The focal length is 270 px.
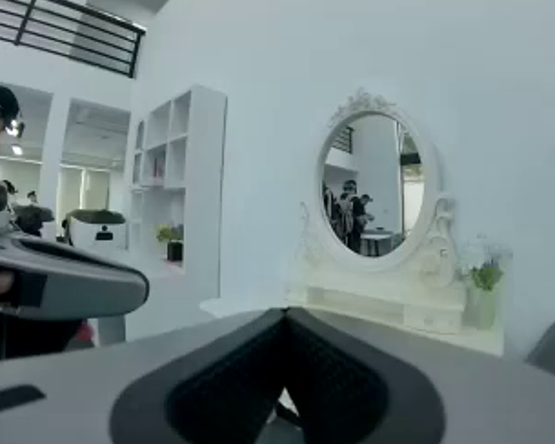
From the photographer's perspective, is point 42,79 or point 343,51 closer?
point 343,51

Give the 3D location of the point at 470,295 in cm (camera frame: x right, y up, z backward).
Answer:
(59.8, -25.2, -76.5)

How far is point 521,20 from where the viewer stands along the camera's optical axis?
543mm

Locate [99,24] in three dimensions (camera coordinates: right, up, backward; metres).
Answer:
(-1.745, 1.800, -1.927)

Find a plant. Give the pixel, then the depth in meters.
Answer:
[486,281], 0.731 meters

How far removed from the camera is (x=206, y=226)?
1431 mm

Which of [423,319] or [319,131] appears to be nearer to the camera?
[423,319]

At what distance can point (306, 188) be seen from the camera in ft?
3.605

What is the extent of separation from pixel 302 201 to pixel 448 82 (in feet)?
2.280

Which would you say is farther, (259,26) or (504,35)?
(259,26)

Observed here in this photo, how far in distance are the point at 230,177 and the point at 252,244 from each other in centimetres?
36.1

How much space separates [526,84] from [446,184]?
41.0 centimetres

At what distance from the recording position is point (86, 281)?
5.59 inches

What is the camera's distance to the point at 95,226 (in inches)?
75.17

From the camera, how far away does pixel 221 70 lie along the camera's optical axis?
1391 mm

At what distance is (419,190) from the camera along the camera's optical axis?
0.845 metres

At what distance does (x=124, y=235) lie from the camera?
6.693ft

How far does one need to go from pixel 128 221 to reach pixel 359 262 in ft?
5.797
